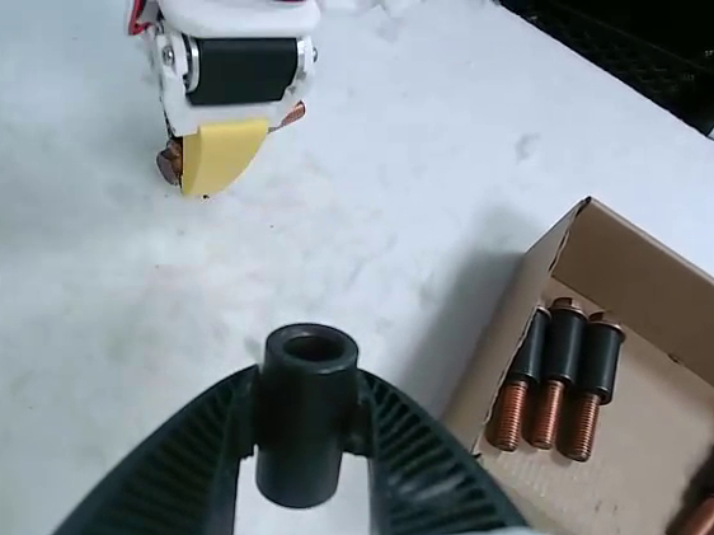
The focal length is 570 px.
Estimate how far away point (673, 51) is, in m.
0.568
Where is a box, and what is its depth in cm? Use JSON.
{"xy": [632, 261], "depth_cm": 26.7}
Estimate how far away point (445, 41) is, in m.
0.374
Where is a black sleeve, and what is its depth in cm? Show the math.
Pixel: (304, 409)
Edges: (312, 323), (312, 506)
Apparent span = 506 − 323 = 183 px
Real span ≈ 4.2 cm
Distance from the camera = focal length × real span / apparent span = 570 × 4.2 / 183 = 13.1 cm
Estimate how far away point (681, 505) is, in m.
0.253
